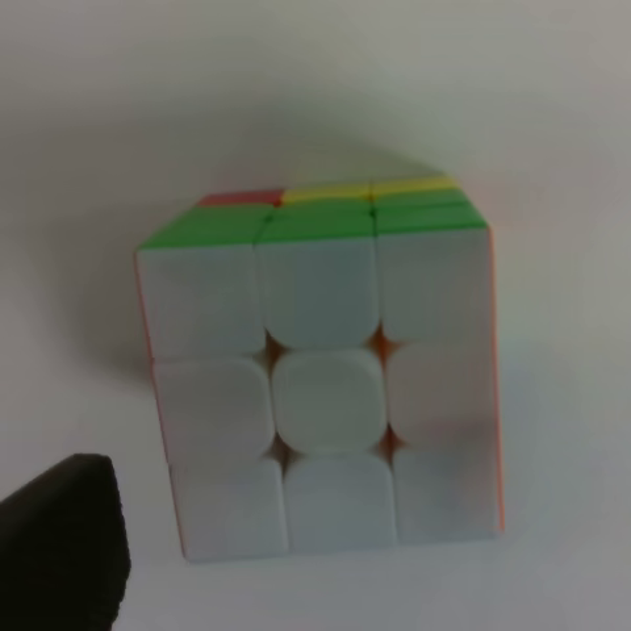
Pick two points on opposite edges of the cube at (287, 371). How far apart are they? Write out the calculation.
Physical span ≈ 5.5 cm
Opposite edges: (154, 382), (495, 355)
Span in the image = √((495 − 154)² + (382 − 355)²) = 342 px
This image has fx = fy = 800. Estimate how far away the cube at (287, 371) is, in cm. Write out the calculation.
Distance from the camera = focal length × physical span / span in the image = 800 × 5.5 / 342 = 12.9 cm
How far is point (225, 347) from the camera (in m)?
0.13
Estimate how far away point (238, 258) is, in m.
0.12
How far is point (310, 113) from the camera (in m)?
0.17
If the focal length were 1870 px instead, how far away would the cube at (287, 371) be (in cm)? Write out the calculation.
Distance from the camera = focal length × physical span / span in the image = 1870 × 5.5 / 342 = 30.1 cm
